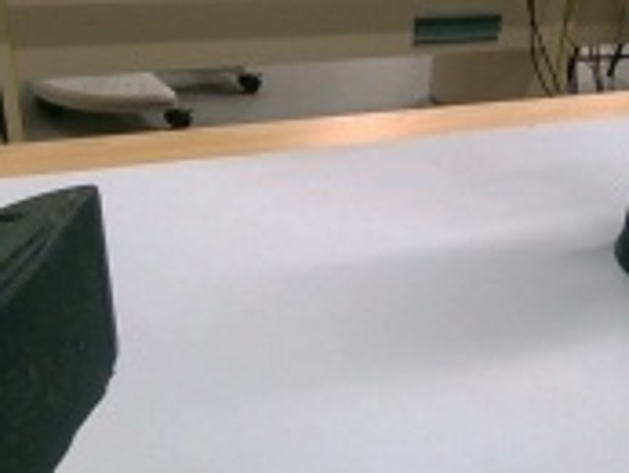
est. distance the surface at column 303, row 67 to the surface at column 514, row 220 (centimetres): 212.6
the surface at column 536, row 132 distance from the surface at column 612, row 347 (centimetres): 23.3
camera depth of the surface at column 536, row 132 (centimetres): 52.1
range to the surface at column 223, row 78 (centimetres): 231.0
